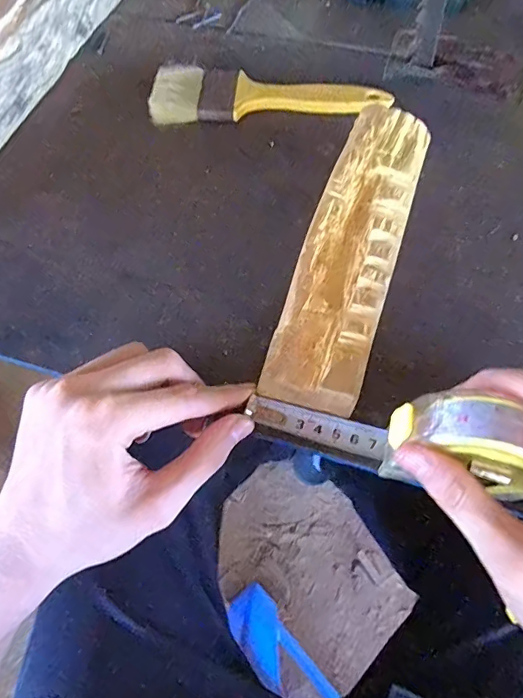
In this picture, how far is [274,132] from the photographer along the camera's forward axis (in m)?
0.36

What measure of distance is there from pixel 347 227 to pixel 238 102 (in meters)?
0.15

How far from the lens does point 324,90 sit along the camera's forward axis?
0.37 metres

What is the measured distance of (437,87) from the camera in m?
0.37

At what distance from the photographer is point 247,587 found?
90.0 centimetres

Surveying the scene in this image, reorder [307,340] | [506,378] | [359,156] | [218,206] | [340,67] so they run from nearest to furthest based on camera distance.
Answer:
[506,378], [307,340], [359,156], [218,206], [340,67]

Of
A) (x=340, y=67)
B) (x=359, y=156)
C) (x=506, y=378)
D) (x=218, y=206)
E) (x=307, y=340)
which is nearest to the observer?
(x=506, y=378)

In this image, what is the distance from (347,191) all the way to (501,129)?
15.5 centimetres

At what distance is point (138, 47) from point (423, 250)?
0.943ft

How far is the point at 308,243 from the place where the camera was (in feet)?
0.90

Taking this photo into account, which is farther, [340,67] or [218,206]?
[340,67]

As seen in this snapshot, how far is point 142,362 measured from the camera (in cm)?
24.6

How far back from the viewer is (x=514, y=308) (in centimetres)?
29.7

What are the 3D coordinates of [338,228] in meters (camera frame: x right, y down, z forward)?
(0.044, -0.069, 0.278)

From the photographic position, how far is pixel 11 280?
1.058 ft

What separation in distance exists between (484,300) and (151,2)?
15.00 inches

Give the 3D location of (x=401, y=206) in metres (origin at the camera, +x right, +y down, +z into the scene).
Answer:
(0.082, -0.083, 0.283)

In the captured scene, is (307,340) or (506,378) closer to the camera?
(506,378)

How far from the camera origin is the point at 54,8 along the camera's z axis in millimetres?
381

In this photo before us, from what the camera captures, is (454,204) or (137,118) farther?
(137,118)

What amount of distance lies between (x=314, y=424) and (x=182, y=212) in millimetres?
178

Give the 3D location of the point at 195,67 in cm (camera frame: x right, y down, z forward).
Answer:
(-5.1, -21.7, 37.5)

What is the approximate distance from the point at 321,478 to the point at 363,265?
2.305ft
